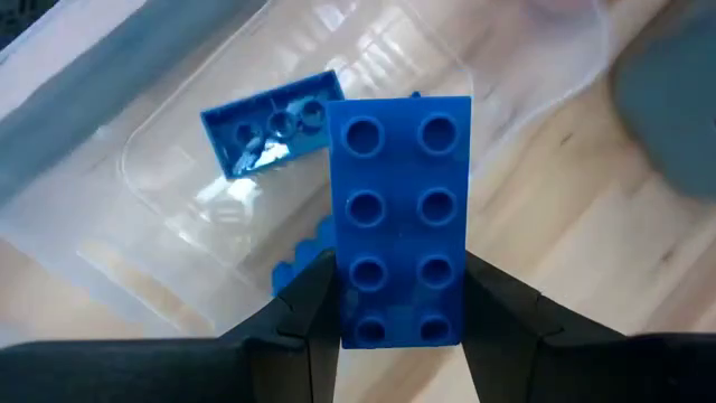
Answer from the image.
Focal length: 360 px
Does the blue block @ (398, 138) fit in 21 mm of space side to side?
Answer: No
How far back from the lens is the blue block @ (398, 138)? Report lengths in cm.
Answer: ~8.2 cm
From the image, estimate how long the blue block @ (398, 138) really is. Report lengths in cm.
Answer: ~6.0 cm
